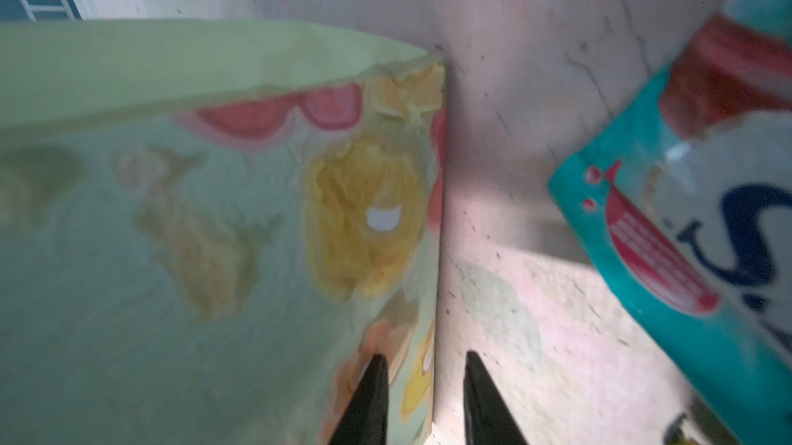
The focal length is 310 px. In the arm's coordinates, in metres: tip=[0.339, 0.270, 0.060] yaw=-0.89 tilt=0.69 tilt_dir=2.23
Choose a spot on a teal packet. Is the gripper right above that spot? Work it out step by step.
Teal packet: pixel (704, 199)
Where the gripper would land: (485, 287)
Error right in the image ≈ 0.048 m
Error up in the image ≈ 0.060 m
Image right, in the arm's axes = (cos(yaw), sin(yaw)) = (cos(-0.89), sin(-0.89)) = (0.629, -0.777)
Image up, in the arm's axes = (-sin(yaw), cos(yaw)) = (0.777, 0.629)
Move = error right × image right + error up × image up = 0.048 × (0.629, -0.777) + 0.060 × (0.777, 0.629) = (0.077, 0.000) m
Target = tip + move = (0.339, 0.270) + (0.077, 0.000) = (0.416, 0.270) m
Distance to move = √(0.077² + 0.000²) = 0.077 m
Lined up (within 0.02 m)? 0.077 ≥ 0.02, so no
